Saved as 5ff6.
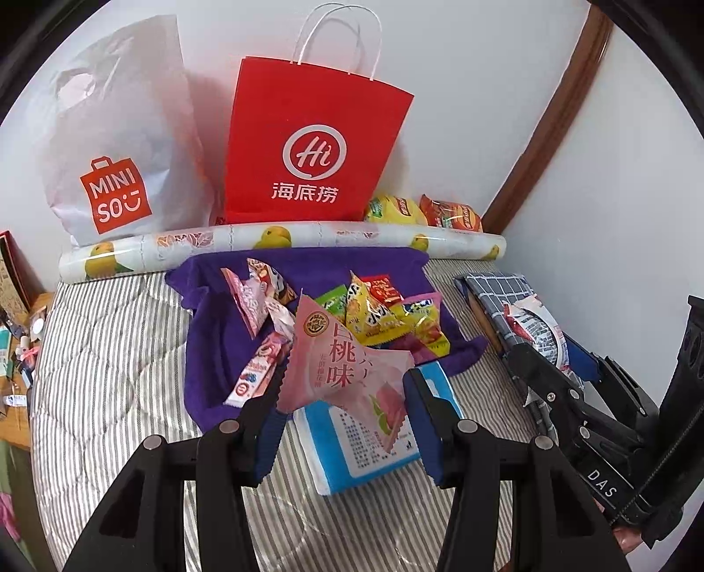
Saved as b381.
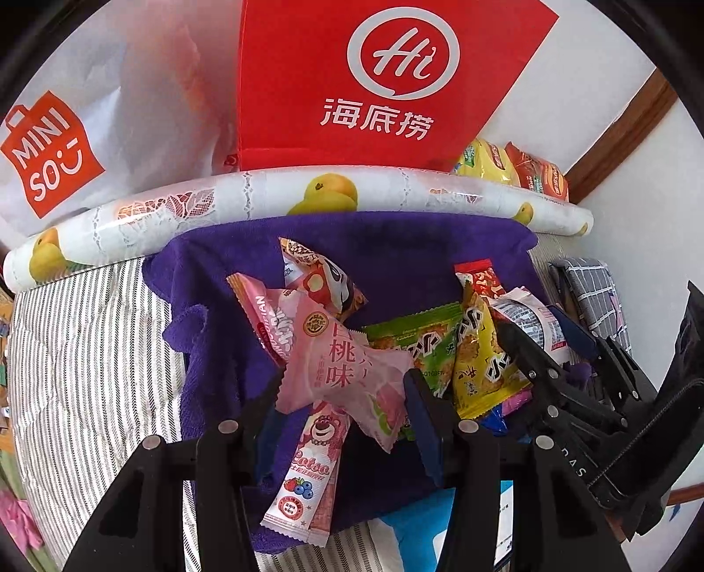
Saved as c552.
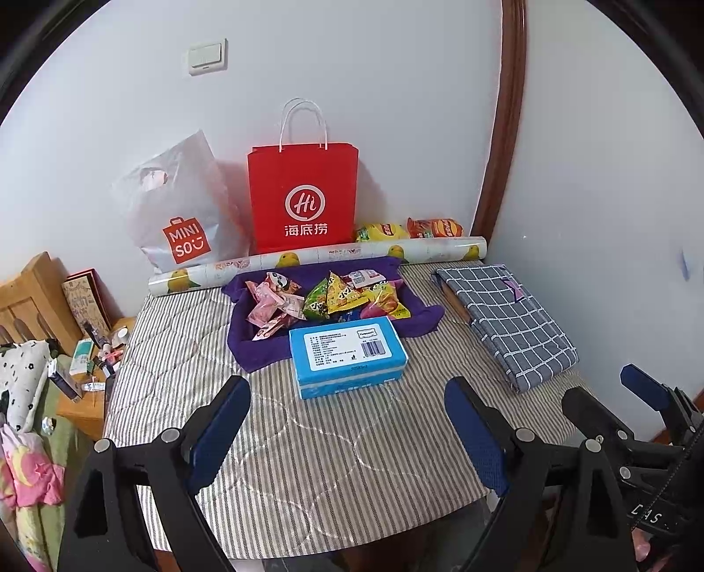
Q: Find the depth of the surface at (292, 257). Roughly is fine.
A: 56cm
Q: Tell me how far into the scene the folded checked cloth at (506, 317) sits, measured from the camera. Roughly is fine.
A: 50cm
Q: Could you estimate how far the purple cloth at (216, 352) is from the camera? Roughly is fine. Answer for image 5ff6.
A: 26cm
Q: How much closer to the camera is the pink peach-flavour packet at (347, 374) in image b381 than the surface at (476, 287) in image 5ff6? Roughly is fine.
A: 32cm
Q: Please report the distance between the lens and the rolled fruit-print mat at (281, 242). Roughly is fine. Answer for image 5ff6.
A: 35cm
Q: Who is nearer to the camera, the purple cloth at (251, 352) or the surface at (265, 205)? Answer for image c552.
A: The purple cloth at (251, 352)
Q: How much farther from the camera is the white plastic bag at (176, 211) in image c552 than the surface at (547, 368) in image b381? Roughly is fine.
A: 32cm
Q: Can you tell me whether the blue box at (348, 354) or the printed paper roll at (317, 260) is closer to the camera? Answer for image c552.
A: The blue box
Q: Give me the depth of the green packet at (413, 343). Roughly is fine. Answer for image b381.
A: 16cm
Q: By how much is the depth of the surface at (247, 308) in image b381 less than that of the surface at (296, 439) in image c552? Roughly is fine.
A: 19cm
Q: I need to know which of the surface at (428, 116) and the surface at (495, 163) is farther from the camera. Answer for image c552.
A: The surface at (495, 163)
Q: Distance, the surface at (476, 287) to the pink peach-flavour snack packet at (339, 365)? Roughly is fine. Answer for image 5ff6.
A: 40cm
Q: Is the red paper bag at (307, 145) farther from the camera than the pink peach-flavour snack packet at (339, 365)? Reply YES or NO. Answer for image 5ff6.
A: YES
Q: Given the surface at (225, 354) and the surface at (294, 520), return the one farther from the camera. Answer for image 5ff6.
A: The surface at (225, 354)
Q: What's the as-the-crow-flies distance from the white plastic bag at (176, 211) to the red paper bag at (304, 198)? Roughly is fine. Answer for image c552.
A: 27cm
